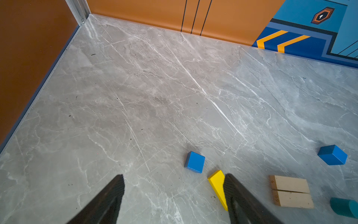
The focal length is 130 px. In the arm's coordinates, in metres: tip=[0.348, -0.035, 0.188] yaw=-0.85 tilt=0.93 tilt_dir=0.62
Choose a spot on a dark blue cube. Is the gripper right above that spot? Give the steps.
Dark blue cube: at (194, 161)
Where the gripper would land: (161, 179)
Offset right in the picture ~ 0.062 m
Offset up in the picture ~ 0.028 m
Picture right, in the arm's axes = (cos(yaw), sin(yaw)) = (cos(-0.85), sin(-0.85)) = (0.660, -0.751)
Picture up, in the arm's axes = (-sin(yaw), cos(yaw)) = (0.751, 0.660)
Move = offset right * picture right + offset up * picture up = 0.062 * (0.660, -0.751) + 0.028 * (0.751, 0.660) = (0.062, -0.028) m
Target = tip + move = (0.348, -0.035) + (0.062, -0.028) = (0.410, -0.063) m
Distance to move = sqrt(0.062**2 + (-0.028)**2) = 0.068 m
Lined up (within 0.02 m)? 0.068 >= 0.02, so no
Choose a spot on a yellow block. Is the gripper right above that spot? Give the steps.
Yellow block: at (218, 185)
Where the gripper would land: (161, 179)
Offset right in the picture ~ 0.109 m
Offset up in the picture ~ -0.012 m
Picture right, in the arm's axes = (cos(yaw), sin(yaw)) = (cos(-0.85), sin(-0.85)) = (0.660, -0.751)
Picture up, in the arm's axes = (-sin(yaw), cos(yaw)) = (0.751, 0.660)
Move = offset right * picture right + offset up * picture up = 0.109 * (0.660, -0.751) + (-0.012) * (0.751, 0.660) = (0.063, -0.090) m
Target = tip + move = (0.348, -0.035) + (0.063, -0.090) = (0.411, -0.125) m
Distance to move = sqrt(0.063**2 + (-0.090)**2) = 0.110 m
Lined up (within 0.02 m)? 0.110 >= 0.02, so no
